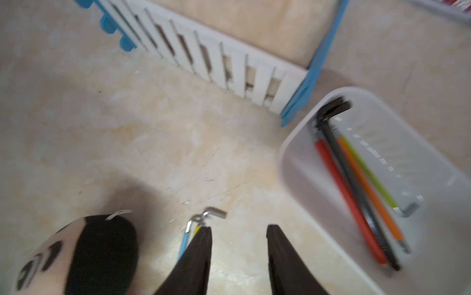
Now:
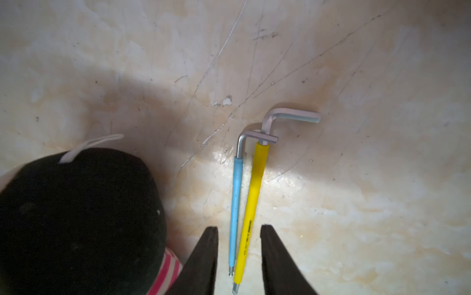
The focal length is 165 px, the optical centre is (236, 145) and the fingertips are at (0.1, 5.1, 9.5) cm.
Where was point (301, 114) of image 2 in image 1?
[218, 214]
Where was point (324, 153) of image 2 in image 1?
[228, 235]
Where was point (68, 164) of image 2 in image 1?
[109, 221]
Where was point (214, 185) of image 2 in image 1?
[169, 248]
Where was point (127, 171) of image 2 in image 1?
[131, 230]
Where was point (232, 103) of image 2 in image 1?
[190, 203]
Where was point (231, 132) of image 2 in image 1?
[186, 217]
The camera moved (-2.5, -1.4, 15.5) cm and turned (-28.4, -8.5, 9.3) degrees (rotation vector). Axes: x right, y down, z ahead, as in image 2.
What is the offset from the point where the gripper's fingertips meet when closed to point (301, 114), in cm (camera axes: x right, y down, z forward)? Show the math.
Match in image 1: (218, 214)
Lens distortion: small
Corrected for the turn = (218, 214) rotated by (28.4, 8.5, -9.3) degrees = (247, 129)
Shift in x = 247 - 301 = -54 px
Pixels from centre = 247 - 236 = 11 px
Depth = (focal length * move right - pixels from centre * move ahead) / shift = (165 * (-2.5) - 11 * 15.5) / (-54) = (-412.5 - 170.5) / (-54) = -583 / (-54) = 10.8 cm
Right of the camera ≈ 4.3 cm
Down from the camera ≈ -1.8 cm
Offset = (right, down, depth) - fingertips = (4.3, -1.8, 10.8) - (0.1, 5.1, 9.5) = (4.2, -6.9, 1.3) cm
If I closed now, would that point be between the fingertips? no
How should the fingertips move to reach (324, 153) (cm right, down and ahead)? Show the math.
Match in image 1: (228, 235)
Lens distortion: small
Corrected for the turn = (228, 235) rotated by (28.4, 8.5, -9.3) degrees = (259, 144)
Shift in x = 259 - 324 = -65 px
Pixels from centre = 259 - 236 = 23 px
Depth = (focal length * move right - pixels from centre * move ahead) / shift = (165 * (-2.5) - 23 * 15.5) / (-65) = (-412.5 - 356.5) / (-65) = -769 / (-65) = 11.8 cm
Right of the camera = (x - centre x) * depth / focal length = (324 - 236) * 11.8 / 165 = 6.3 cm
Down from the camera = (y - centre y) * depth / focal length = (153 - 145) * 11.8 / 165 = 0.6 cm
Offset = (right, down, depth) - fingertips = (6.3, 0.6, 11.8) - (0.1, 5.1, 9.5) = (6.2, -4.5, 2.3) cm
If I closed now, would that point be between the fingertips? no
